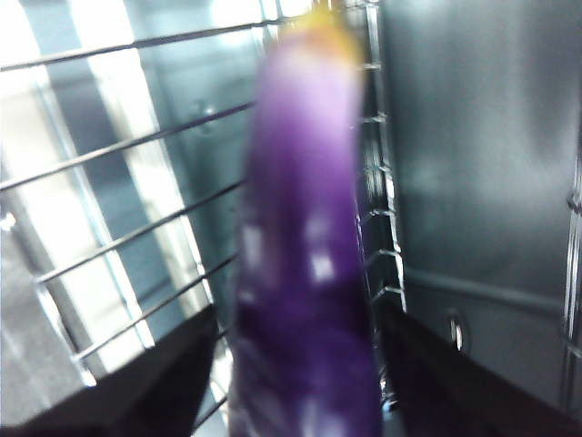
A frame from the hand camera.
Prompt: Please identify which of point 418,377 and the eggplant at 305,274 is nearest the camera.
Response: point 418,377

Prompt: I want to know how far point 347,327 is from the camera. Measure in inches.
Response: 4.4

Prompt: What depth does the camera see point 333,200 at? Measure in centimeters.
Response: 11.3

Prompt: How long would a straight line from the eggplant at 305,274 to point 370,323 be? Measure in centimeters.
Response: 2.4

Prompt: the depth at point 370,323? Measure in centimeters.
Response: 11.6

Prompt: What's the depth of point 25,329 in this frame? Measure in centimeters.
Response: 16.3

